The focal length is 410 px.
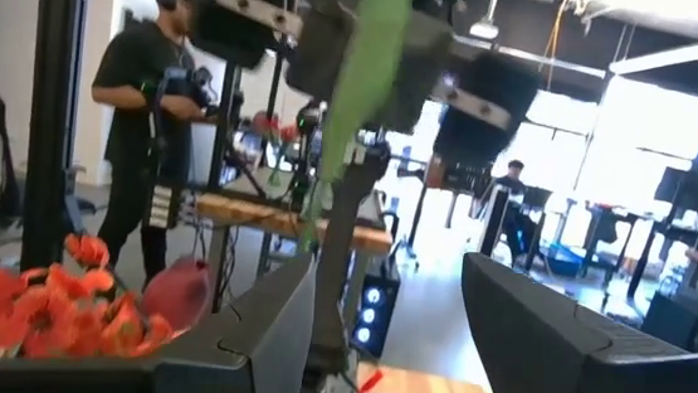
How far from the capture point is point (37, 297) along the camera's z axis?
20.5cm

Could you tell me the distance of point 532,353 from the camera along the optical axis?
0.242 feet

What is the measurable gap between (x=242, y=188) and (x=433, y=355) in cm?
147.5

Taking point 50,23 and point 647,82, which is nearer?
point 50,23

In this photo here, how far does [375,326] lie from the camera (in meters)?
2.15

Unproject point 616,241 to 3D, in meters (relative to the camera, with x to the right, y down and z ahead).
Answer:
(2.887, 0.480, 4.274)

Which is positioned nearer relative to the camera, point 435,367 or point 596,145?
point 435,367

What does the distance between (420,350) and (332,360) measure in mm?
2014

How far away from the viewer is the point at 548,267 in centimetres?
435.6

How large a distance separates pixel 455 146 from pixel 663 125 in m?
5.34

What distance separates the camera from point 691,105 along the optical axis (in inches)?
166.96

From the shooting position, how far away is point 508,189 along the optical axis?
13.657 feet

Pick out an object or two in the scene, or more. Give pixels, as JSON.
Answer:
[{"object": "blurred green flower stem", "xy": [360, 69]}]

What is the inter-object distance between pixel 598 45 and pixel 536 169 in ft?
4.60

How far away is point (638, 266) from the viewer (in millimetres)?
3708

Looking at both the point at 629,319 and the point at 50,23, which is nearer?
the point at 50,23

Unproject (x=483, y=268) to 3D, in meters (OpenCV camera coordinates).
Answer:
(0.032, 0.017, 0.096)

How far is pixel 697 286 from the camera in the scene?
2.97 m
